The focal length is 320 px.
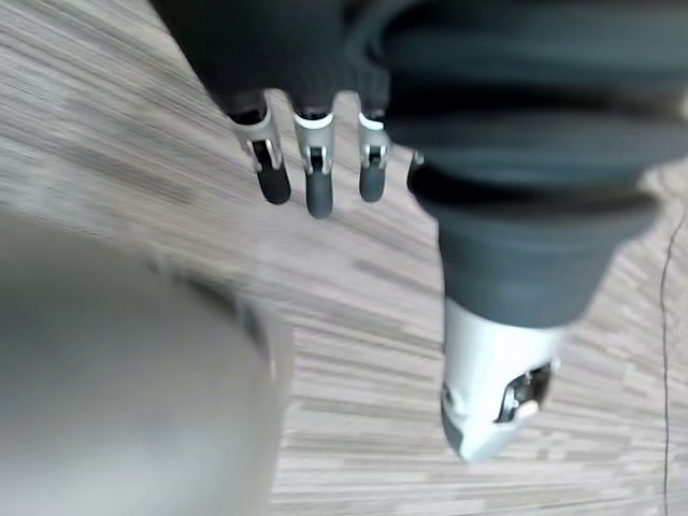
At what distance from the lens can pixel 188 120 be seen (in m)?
0.509

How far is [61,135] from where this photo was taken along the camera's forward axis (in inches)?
16.98

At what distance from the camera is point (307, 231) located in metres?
0.616

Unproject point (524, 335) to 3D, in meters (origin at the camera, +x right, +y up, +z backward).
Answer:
(0.067, -0.027, -0.127)

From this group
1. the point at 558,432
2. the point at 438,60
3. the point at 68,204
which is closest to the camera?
the point at 438,60

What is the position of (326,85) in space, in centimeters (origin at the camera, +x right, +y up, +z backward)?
(-0.5, 3.4, -6.1)

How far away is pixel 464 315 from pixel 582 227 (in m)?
0.087

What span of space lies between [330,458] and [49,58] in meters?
0.775

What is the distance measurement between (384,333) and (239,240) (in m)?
0.360

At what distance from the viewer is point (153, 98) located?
0.484m

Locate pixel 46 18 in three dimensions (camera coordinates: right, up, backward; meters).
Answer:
(-0.405, 0.325, -0.419)

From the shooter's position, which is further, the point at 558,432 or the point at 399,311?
the point at 558,432

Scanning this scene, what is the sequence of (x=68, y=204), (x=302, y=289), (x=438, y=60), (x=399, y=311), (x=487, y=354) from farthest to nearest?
(x=399, y=311) → (x=302, y=289) → (x=68, y=204) → (x=487, y=354) → (x=438, y=60)

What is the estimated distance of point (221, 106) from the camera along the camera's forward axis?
3.06 inches

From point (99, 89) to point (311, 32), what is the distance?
0.565 meters

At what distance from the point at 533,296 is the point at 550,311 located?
0.021 metres

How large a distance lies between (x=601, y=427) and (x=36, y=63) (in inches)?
71.35

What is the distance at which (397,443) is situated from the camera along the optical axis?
0.725 m

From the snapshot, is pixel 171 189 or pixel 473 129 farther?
pixel 171 189

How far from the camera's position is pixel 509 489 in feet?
3.042

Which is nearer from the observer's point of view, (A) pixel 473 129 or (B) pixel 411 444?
(A) pixel 473 129

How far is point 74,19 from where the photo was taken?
435 mm

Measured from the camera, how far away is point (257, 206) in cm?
56.6
